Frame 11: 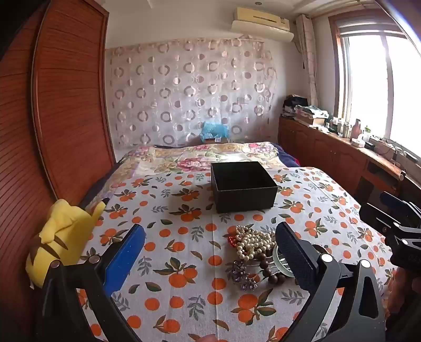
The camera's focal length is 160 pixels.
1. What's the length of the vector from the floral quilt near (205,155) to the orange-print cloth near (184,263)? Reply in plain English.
About 119.7 centimetres.
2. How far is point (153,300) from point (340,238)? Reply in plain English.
approx 36.1 centimetres
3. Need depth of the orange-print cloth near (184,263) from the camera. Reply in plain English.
I'd say 22.8 centimetres.
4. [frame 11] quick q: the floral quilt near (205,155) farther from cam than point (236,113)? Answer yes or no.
no
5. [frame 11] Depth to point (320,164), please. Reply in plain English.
Estimated at 144.5 centimetres.
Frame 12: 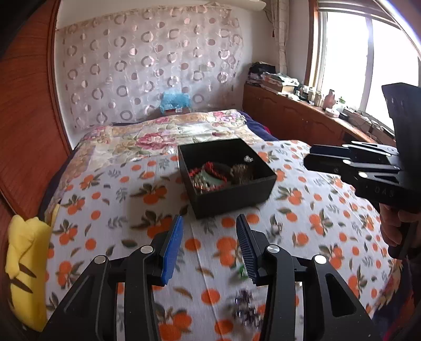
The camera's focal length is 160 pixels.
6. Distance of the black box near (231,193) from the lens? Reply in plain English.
It's 21.5 centimetres away.
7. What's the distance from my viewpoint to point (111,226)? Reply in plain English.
It's roughly 20.9 centimetres from the lens.
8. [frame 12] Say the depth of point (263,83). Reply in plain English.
166.7 centimetres from the camera.
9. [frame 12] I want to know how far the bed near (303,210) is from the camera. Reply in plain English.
Estimated at 25.2 centimetres.
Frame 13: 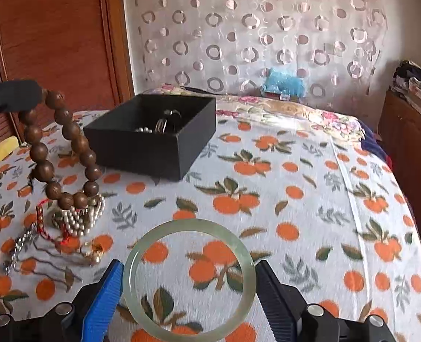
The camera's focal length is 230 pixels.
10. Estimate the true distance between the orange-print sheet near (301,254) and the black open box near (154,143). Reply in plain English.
~17.1 centimetres
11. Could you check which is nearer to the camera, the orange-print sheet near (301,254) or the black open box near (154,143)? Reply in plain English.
It's the orange-print sheet.
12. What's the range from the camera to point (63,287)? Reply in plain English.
13.4 centimetres.
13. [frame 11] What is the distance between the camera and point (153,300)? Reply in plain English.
Around 16.9 centimetres.
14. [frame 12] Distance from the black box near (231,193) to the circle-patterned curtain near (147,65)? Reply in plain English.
Just about 195.3 centimetres.
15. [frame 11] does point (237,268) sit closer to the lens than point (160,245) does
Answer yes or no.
yes
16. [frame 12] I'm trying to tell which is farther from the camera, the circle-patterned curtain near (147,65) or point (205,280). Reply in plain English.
I think the circle-patterned curtain near (147,65).
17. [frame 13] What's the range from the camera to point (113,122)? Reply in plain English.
About 28.8 centimetres.
